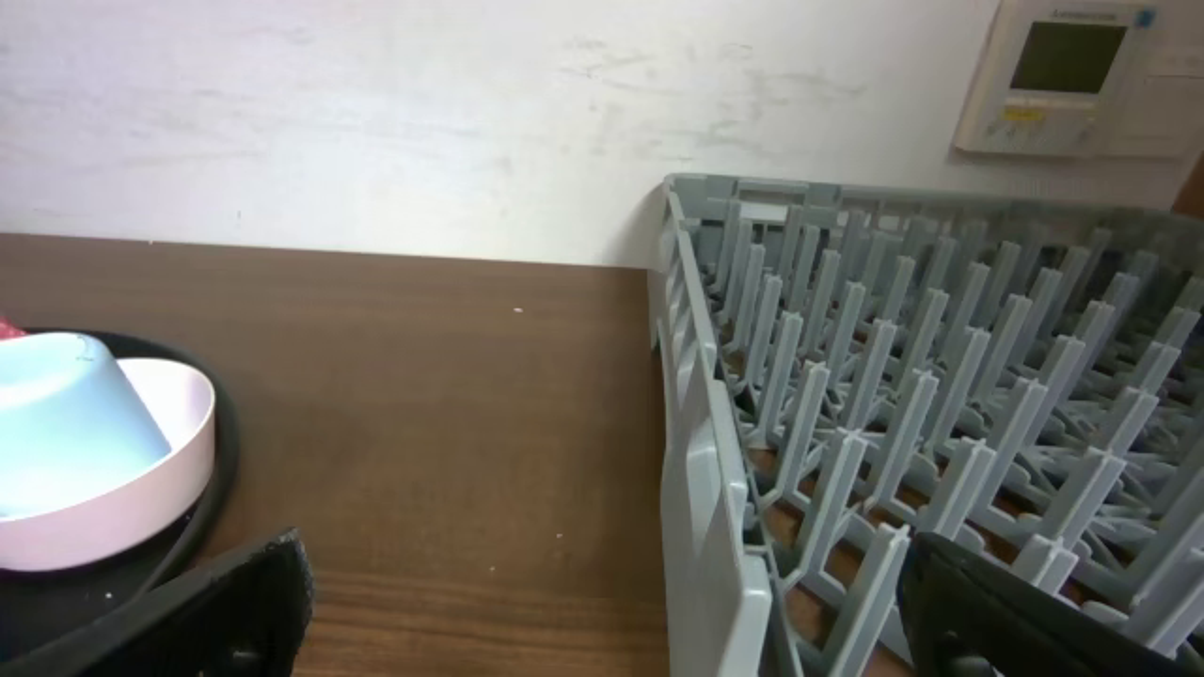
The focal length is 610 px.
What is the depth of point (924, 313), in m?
0.41
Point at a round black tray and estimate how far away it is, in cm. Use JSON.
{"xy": [57, 600], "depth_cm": 26.6}
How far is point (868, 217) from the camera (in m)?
0.56
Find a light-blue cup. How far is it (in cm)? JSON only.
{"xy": [81, 439], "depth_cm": 26.5}
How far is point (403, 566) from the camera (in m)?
0.29
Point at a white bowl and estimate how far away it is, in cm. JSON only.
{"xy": [68, 536], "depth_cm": 26.0}
